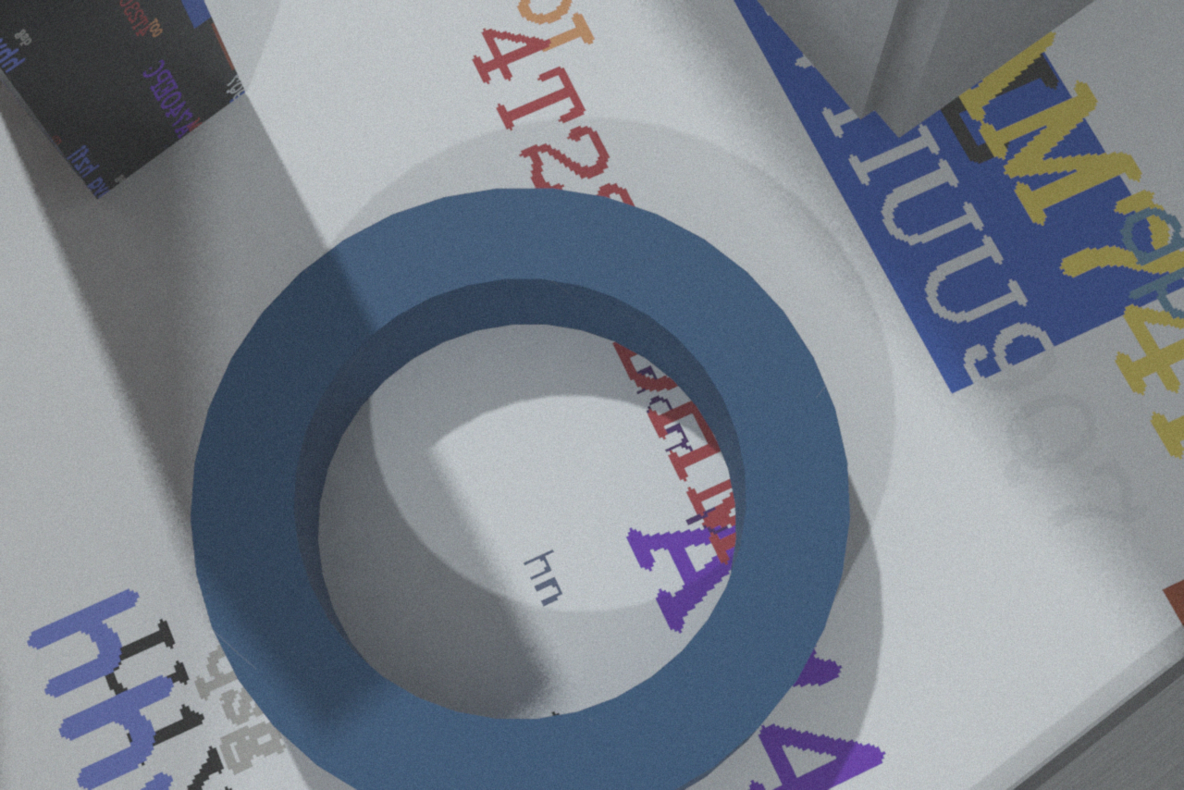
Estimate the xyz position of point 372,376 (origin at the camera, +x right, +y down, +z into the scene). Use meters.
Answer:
(-0.040, -0.003, 0.301)

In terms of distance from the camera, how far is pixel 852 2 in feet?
0.967

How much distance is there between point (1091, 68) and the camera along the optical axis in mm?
325

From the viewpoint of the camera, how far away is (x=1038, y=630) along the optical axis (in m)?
0.293

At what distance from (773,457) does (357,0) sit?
13.0 cm

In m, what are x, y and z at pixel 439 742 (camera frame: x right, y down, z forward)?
(-0.024, 0.056, 0.265)

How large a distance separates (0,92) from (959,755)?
222mm

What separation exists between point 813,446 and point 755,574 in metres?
0.024

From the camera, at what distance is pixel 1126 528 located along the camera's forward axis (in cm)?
29.8

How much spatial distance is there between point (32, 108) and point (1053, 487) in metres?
0.192

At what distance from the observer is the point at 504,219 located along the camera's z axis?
291 mm

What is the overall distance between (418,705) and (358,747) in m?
0.012

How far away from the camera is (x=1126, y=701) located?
0.279m

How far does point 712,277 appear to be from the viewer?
0.288 metres

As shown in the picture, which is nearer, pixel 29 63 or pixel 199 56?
pixel 29 63

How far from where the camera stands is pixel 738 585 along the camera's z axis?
272 millimetres

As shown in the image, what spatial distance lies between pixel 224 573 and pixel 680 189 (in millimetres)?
114

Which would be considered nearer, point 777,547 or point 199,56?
point 777,547

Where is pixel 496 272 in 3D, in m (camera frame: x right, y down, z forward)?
(-0.017, -0.021, 0.288)

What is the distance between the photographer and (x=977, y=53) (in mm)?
307
